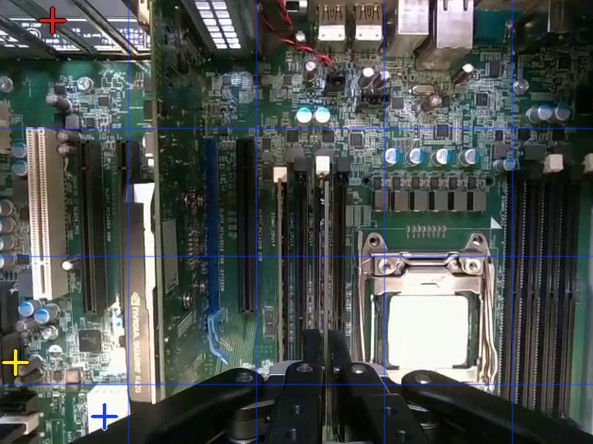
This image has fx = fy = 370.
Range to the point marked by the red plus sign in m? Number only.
0.154
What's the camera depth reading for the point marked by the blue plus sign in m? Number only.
0.193
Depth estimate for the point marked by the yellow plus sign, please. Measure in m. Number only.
0.194
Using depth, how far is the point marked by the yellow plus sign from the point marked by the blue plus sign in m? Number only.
0.056
